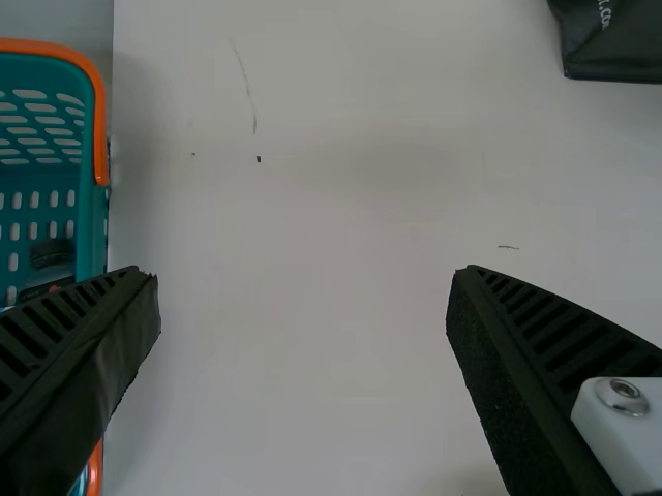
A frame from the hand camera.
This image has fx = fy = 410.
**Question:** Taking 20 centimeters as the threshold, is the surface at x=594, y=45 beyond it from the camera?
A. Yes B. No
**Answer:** A

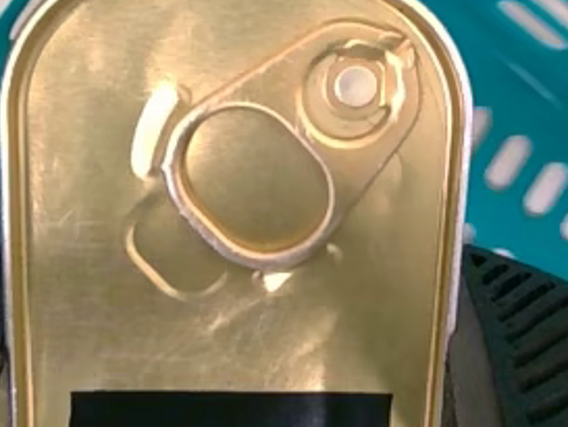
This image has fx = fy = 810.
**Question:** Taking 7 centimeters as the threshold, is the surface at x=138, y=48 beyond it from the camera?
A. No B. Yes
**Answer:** B

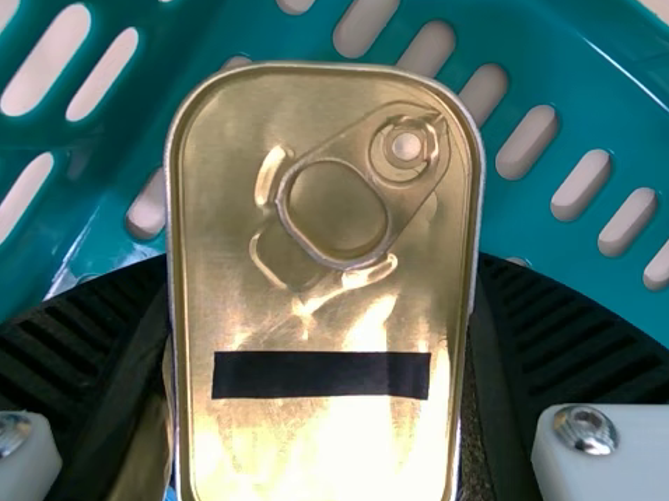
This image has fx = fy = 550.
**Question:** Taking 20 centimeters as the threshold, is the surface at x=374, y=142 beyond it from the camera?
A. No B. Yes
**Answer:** A

